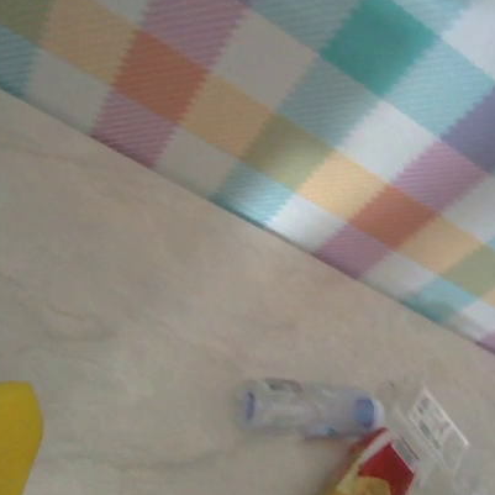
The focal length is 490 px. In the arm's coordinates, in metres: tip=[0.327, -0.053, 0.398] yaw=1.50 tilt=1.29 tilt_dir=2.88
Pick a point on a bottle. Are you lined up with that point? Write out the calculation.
Bottle: at (316, 410)
Going straight down, the gripper lands: below the image
Offset right in the image ≈ 0.260 m
Offset up in the image ≈ 0.177 m
Image right, in the arm's axes = (cos(yaw), sin(yaw)) = (cos(1.50), sin(1.50)) = (0.071, 0.997)
Image up, in the arm's axes = (-sin(yaw), cos(yaw)) = (-0.997, 0.071)
Move = offset right × image right + offset up × image up = 0.260 × (0.071, 0.997) + 0.177 × (-0.997, 0.071) = (-0.158, 0.272) m
New position = tip + move = (0.327, -0.053) + (-0.158, 0.272) = (0.169, 0.219) m
Length of the move = √((-0.158)² + 0.272²) = 0.315 m
Lined up (within 0.02 m)? 0.315 ≥ 0.02, so no
